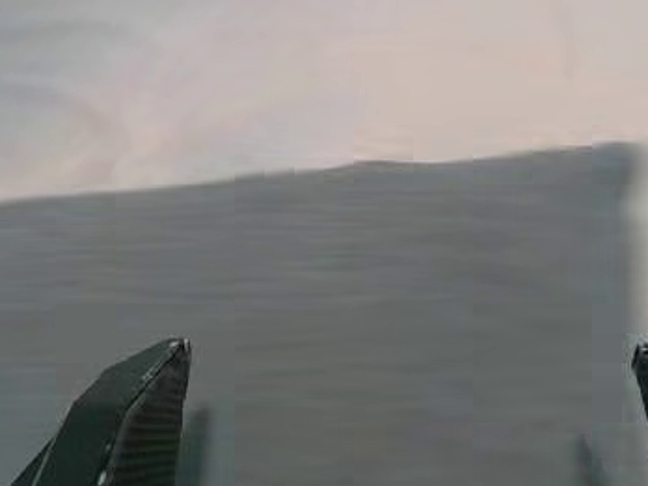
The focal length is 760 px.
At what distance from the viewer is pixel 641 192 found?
29.7 cm

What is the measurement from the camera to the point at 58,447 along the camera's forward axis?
3.36 inches

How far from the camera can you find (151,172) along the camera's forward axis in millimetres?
418

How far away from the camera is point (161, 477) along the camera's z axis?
96 millimetres

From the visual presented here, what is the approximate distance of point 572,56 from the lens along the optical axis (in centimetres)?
41.4

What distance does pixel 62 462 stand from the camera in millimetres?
82

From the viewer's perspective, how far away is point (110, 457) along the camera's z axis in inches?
3.07

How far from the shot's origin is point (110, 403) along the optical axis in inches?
3.54

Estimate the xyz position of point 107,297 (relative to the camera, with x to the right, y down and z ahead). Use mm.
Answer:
(-54, 13, 190)

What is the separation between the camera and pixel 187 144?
43.6 centimetres
